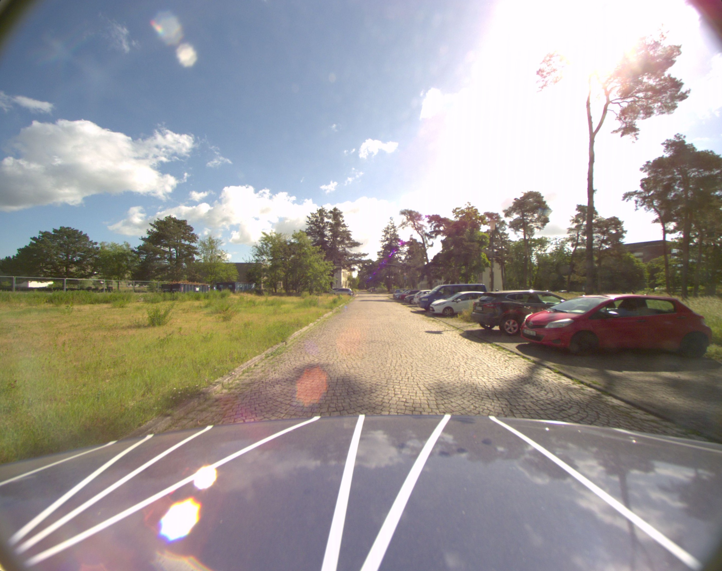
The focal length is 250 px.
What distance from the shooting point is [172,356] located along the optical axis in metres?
5.74

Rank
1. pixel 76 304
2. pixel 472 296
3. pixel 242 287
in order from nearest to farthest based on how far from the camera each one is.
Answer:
pixel 472 296
pixel 76 304
pixel 242 287

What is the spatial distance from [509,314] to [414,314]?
10.3m

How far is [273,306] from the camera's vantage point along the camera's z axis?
712 inches

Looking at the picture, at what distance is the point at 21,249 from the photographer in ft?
208

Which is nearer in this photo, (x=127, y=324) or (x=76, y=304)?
(x=127, y=324)

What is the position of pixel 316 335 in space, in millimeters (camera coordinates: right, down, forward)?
(-1643, 1707, 9161)

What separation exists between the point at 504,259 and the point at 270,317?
64.7 meters

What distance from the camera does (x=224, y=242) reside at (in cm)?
6671

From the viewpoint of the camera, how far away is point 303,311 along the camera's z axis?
15405mm

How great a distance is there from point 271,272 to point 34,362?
32.8 m

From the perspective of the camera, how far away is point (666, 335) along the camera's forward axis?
5976 millimetres

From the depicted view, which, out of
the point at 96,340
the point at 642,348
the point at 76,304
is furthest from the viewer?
the point at 76,304

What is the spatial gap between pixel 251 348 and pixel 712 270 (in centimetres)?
11359

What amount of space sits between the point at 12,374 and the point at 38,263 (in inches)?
3495

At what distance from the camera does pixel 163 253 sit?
5730cm

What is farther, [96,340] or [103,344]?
[96,340]

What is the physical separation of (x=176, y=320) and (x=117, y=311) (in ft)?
19.5

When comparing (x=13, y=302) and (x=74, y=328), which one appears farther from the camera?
(x=13, y=302)

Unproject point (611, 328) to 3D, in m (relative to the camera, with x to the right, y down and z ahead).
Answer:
(5.92, 0.94, 6.02)

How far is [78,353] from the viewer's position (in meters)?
6.14

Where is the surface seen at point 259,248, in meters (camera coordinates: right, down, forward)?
(-15.50, -5.95, 38.11)

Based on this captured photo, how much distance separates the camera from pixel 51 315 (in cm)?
1216
